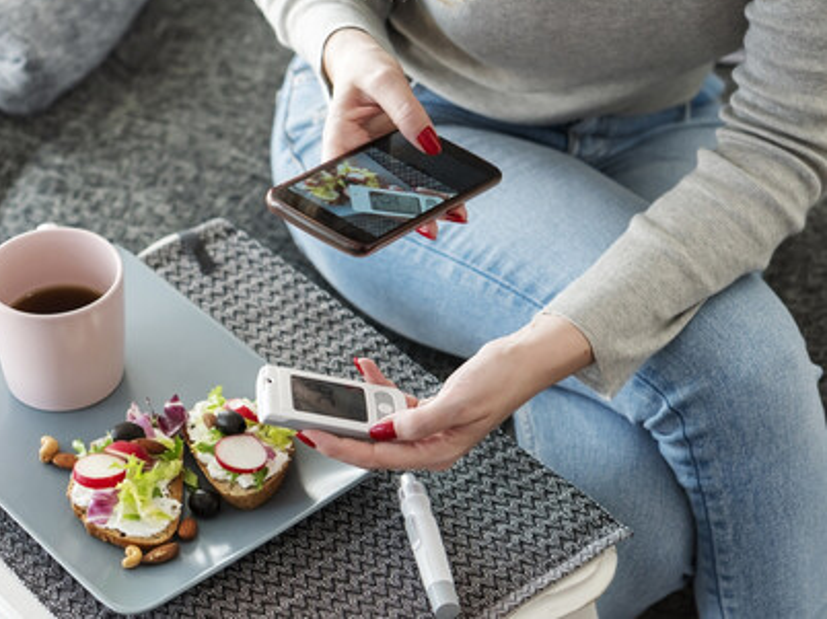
How long do you think the smartphone at pixel (379, 192) is?
Answer:
139 mm.
How far should the jaws open to grab the smartphone at pixel (379, 192)?
Answer:
62 mm.
What's the grasp width for the open-faced sandwich at pixel (132, 480)?
Answer:
63 mm.
Give me the width of the toasted bread slice at pixel (130, 537), please.
Answer:
52 mm.
How far is the smartphone at pixel (379, 192) from where the picture was taken?
Answer:
1094 mm.
From the camera, how far is the toasted bread slice at pixel (130, 537)?
Answer:
977 mm.
